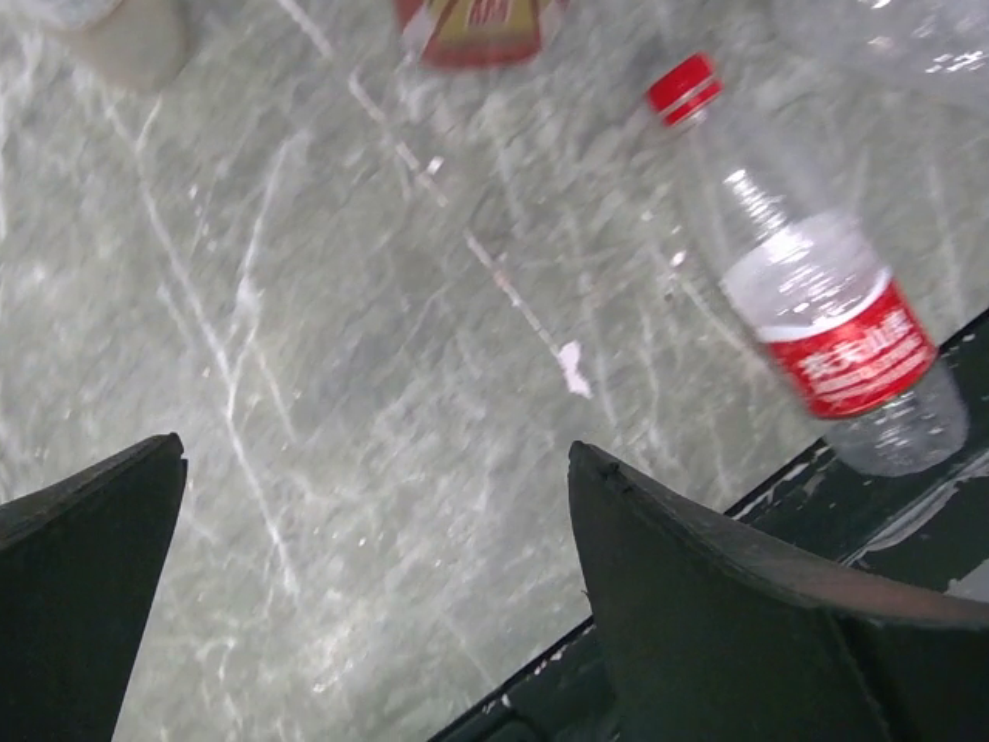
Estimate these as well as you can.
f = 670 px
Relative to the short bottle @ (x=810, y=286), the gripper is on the left.
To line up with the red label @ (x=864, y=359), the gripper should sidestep right.
